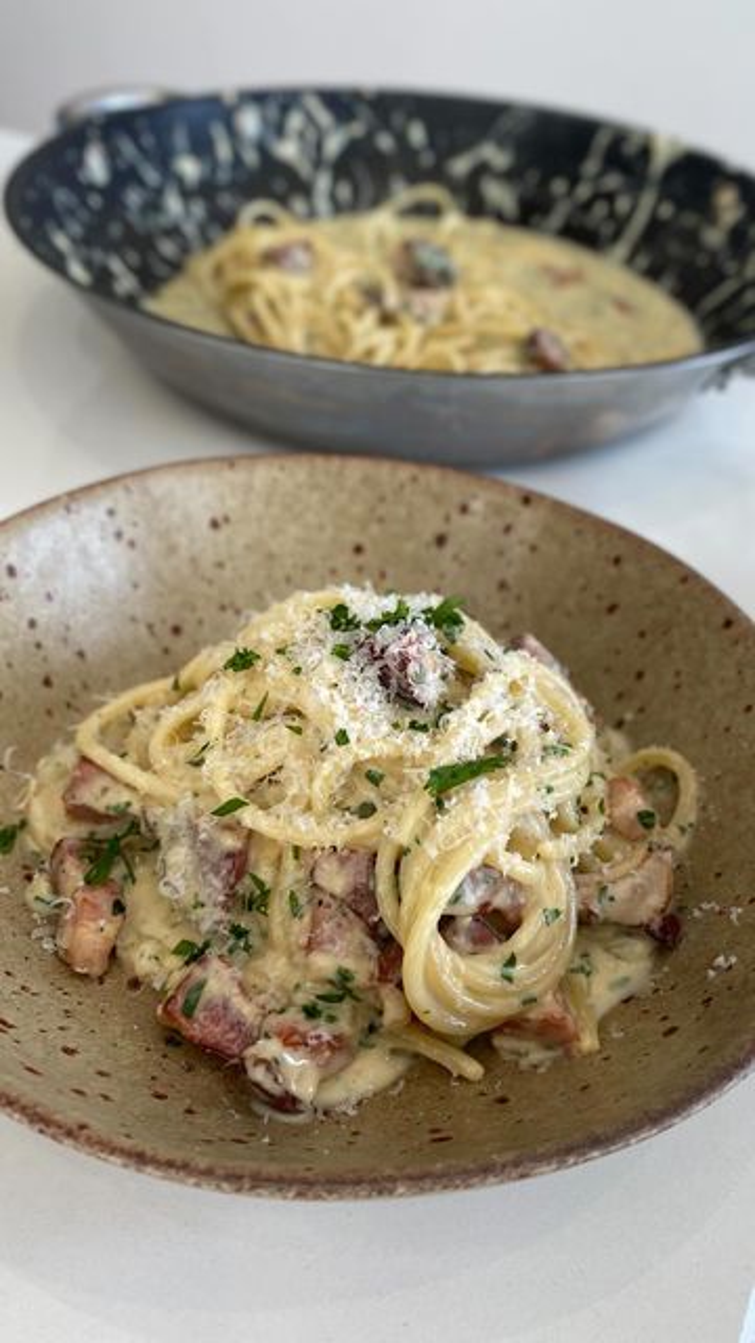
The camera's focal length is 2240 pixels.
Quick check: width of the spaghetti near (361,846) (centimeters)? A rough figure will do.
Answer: 15 centimeters
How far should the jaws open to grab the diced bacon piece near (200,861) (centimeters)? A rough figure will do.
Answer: 2 centimeters
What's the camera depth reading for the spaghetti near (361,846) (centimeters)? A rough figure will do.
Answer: 53 centimeters
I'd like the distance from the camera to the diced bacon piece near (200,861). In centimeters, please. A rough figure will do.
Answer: 54 centimeters
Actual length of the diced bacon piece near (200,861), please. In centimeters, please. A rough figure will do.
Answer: 3 centimeters
